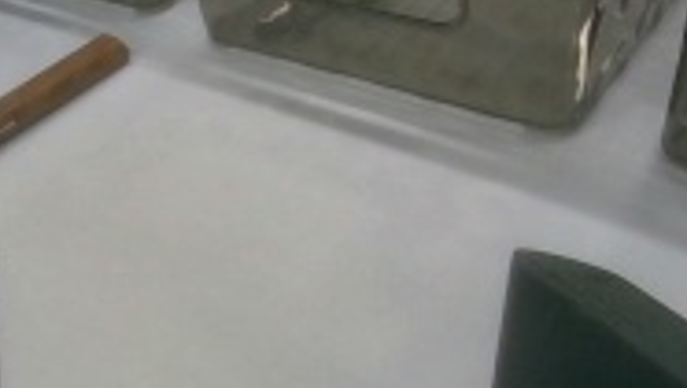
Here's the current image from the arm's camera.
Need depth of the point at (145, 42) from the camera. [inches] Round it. It's 13 in away.
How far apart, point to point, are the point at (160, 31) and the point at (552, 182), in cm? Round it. Close to 18 cm.
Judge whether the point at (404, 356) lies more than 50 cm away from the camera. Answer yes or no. no
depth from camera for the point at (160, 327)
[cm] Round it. It's about 22 cm away.
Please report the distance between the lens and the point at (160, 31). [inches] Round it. It's roughly 13 in from the lens.
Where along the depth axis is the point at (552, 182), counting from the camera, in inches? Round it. Its depth is about 10 in.
